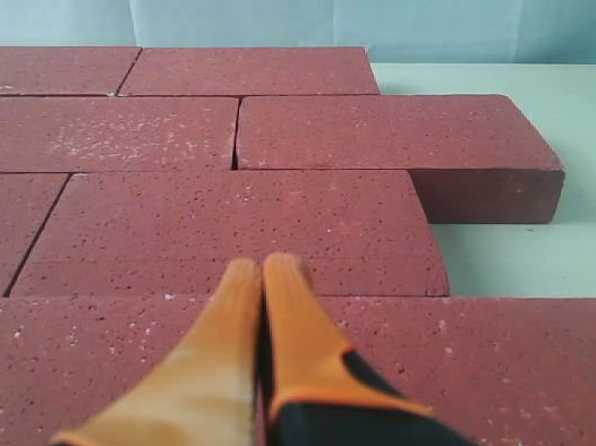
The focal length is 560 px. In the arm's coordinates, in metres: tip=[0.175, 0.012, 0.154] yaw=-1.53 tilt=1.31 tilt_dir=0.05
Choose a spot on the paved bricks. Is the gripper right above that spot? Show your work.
Paved bricks: pixel (237, 214)
Where the gripper would land: below the picture
Gap right in the picture ~ -0.020 m
Gap up in the picture ~ 0.185 m
Picture right, in the arm's axes = (cos(yaw), sin(yaw)) = (cos(-1.53), sin(-1.53)) = (0.041, -0.999)
Picture up, in the arm's axes = (-sin(yaw), cos(yaw)) = (0.999, 0.041)
Move = gap right * picture right + gap up * picture up = -0.020 * (0.041, -0.999) + 0.185 * (0.999, 0.041) = (0.184, 0.028) m
New position = tip + move = (0.175, 0.012) + (0.184, 0.028) = (0.359, 0.040) m
Distance to move = sqrt(0.184**2 + 0.028**2) = 0.186 m
Lined up (within 0.02 m)? 0.186 >= 0.02, so no
